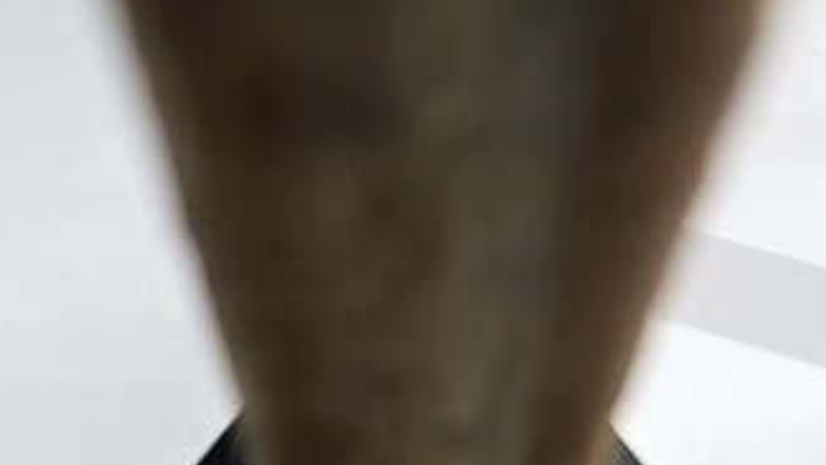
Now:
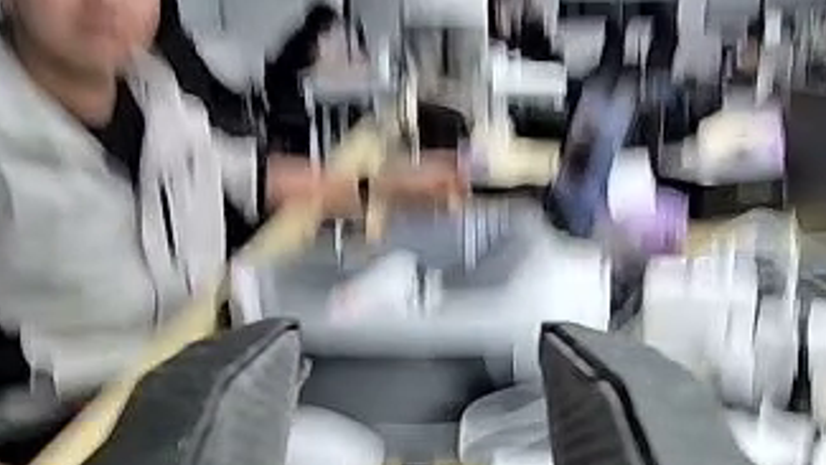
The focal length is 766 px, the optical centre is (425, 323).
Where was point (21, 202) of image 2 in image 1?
out of view
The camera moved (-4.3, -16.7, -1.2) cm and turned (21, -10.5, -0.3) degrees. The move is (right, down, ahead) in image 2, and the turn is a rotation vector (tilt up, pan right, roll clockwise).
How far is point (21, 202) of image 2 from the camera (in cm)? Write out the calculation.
In image 1: out of view, so can't triangulate
Depth ≈ 83.3 cm
